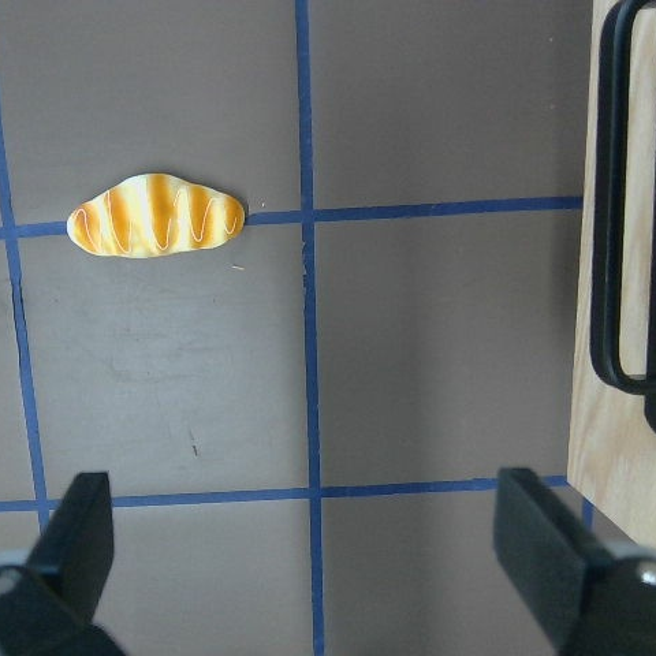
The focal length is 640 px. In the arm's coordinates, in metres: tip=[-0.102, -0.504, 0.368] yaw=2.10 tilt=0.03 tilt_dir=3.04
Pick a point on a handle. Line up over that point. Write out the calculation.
Handle: at (615, 55)
Going straight down, the gripper lands at: (273, 290)
Offset right in the image: about 0.145 m
Offset up in the image: about 0.129 m
Image right, in the arm's axes = (cos(yaw), sin(yaw)) = (cos(2.10), sin(2.10)) = (-0.505, 0.863)
Image up, in the arm's axes = (-sin(yaw), cos(yaw)) = (-0.863, -0.505)
Move = offset right * image right + offset up * image up = 0.145 * (-0.505, 0.863) + 0.129 * (-0.863, -0.505) = (-0.185, 0.060) m
Goal = tip + move = (-0.102, -0.504) + (-0.185, 0.060) = (-0.287, -0.444) m
Length of the move = sqrt((-0.185)^2 + 0.060^2) = 0.194 m
Lined up already (within 0.02 m)? 0.194 >= 0.02, so no
